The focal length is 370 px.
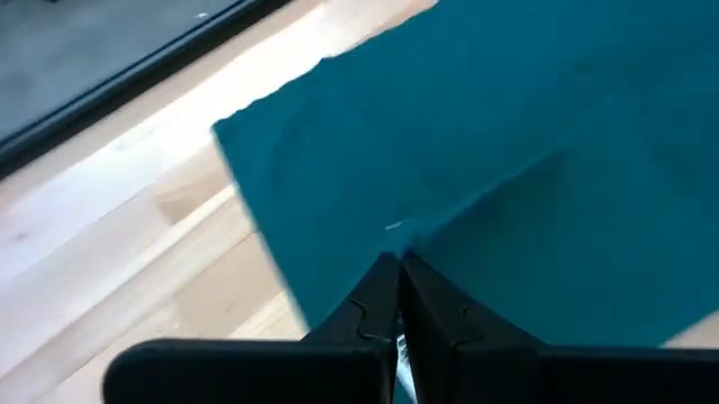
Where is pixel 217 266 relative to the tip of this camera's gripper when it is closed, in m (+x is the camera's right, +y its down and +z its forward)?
(-0.108, 0.022, 0.136)

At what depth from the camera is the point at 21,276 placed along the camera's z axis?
259 millimetres

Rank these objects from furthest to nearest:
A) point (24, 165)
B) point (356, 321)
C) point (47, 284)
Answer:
1. point (24, 165)
2. point (47, 284)
3. point (356, 321)

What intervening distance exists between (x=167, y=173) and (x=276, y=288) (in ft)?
0.455

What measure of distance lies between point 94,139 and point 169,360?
36.0 centimetres

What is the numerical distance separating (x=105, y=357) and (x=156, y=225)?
0.091 m

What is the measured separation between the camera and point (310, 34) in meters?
0.345

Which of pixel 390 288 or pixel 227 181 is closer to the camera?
pixel 390 288

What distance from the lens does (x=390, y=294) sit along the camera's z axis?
0.252 ft

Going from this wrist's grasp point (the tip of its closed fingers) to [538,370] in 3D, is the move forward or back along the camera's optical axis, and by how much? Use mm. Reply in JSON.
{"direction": "back", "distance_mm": 74}

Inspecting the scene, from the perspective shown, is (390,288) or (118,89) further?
(118,89)

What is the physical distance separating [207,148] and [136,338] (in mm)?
148

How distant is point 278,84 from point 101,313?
219 mm

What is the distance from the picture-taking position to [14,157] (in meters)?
0.305

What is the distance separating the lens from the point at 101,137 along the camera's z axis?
12.41 inches

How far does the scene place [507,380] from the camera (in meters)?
0.042

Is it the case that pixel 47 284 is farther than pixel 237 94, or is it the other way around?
pixel 237 94

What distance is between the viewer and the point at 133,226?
268 mm

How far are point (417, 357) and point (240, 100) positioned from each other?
29.0 centimetres

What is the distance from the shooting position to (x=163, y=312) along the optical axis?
0.769 ft

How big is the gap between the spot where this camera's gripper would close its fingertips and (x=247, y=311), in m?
0.153

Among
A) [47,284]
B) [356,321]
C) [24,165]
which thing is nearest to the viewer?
[356,321]

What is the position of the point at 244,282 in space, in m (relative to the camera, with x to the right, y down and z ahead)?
(-0.078, 0.050, 0.238)

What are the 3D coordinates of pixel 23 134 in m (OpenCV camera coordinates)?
(-0.291, -0.062, 0.308)

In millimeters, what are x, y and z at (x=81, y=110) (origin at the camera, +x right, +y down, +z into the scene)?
(-247, -84, 316)

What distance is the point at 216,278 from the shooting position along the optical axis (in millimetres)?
241

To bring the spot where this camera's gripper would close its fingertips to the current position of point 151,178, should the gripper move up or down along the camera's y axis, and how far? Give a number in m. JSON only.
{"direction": "up", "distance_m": 0.041}
